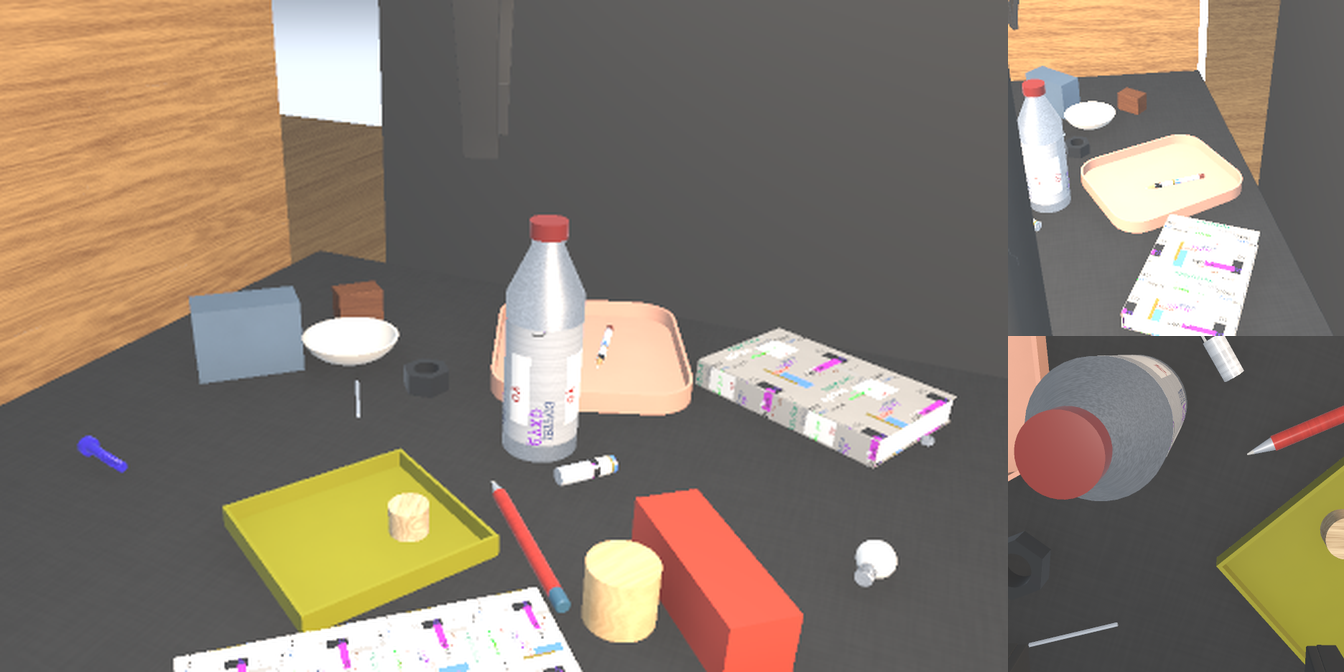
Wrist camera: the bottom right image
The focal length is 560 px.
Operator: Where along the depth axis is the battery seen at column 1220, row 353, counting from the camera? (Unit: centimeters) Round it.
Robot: 35
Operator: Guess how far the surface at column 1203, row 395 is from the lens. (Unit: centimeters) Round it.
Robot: 37
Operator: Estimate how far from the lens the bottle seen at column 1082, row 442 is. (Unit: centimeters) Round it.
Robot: 19
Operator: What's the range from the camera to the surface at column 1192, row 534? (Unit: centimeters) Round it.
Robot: 40
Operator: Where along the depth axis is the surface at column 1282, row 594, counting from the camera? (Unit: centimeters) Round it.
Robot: 40
